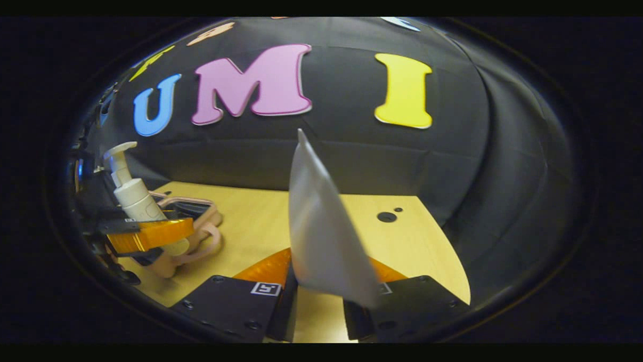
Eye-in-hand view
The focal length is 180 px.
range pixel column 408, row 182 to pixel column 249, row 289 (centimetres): 51.7
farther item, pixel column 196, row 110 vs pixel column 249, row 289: pixel column 196, row 110
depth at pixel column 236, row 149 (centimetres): 44.4
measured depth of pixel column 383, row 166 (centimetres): 45.5
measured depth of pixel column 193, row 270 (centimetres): 21.5
